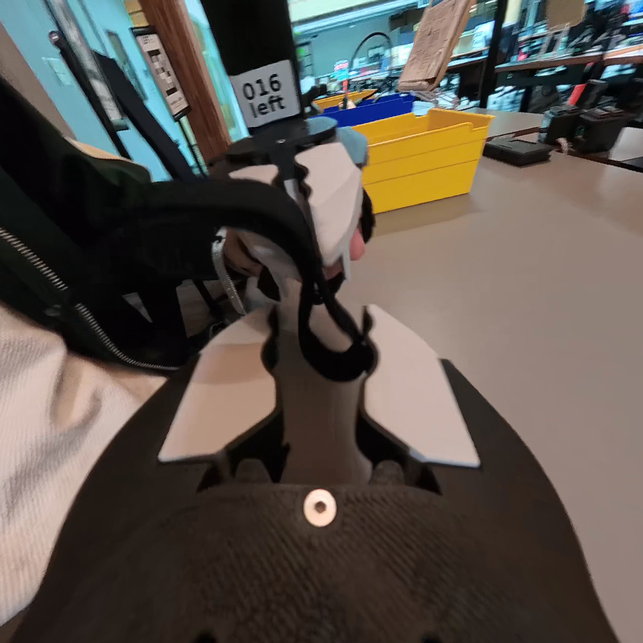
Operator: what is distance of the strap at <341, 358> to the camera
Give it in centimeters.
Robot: 13 cm
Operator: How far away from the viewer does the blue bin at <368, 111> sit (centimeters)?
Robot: 72 cm
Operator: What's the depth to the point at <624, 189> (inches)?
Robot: 14 in
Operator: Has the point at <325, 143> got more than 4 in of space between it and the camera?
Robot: Yes
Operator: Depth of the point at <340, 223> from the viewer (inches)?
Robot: 4 in
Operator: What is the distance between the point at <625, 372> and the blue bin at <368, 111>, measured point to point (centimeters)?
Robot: 81 cm
